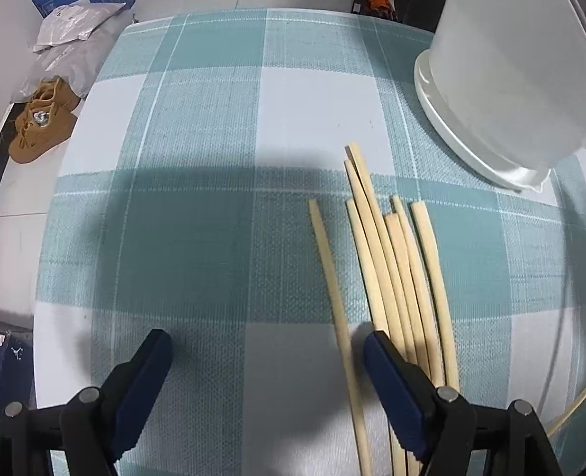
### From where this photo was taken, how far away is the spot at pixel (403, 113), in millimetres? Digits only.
153

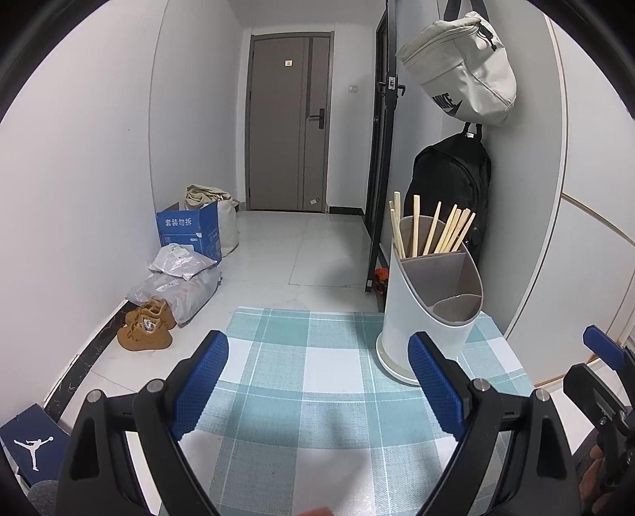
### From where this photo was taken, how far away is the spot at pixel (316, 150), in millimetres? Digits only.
2201

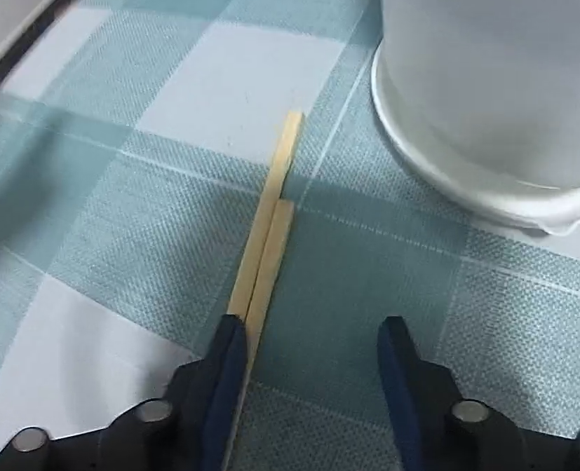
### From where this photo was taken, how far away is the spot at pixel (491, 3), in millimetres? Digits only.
68

